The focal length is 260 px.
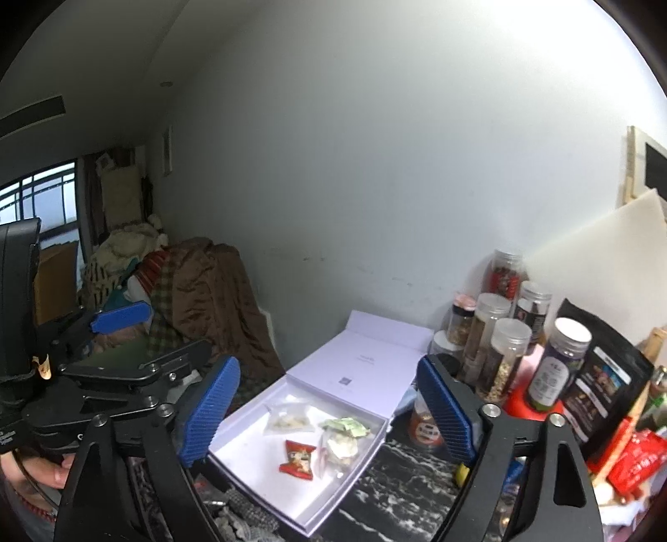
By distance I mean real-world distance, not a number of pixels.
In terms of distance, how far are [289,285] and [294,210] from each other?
260 mm

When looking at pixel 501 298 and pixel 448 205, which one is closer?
pixel 501 298

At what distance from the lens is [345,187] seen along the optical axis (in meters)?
0.625

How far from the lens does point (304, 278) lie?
0.811 m

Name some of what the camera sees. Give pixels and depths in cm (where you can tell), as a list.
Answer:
- black pouch (601, 396)
- red packet (298, 458): 31.1 cm

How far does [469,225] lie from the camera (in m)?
0.450

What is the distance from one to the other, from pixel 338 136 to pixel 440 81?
29.4 cm

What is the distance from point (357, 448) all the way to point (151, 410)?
0.375 metres

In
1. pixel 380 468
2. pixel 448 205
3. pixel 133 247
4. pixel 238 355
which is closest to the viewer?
pixel 380 468

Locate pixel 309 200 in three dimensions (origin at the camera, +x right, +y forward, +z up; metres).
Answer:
(-0.070, 0.719, 0.202)

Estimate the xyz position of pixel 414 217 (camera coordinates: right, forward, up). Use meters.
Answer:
(0.174, 0.527, 0.116)

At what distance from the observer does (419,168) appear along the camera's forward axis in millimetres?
488

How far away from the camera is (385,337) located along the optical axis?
59.5 centimetres

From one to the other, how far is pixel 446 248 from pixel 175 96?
2068 millimetres

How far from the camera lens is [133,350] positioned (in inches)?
30.98

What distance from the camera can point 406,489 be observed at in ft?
0.900

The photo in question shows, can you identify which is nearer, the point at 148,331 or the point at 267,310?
the point at 148,331

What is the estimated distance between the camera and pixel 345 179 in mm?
618
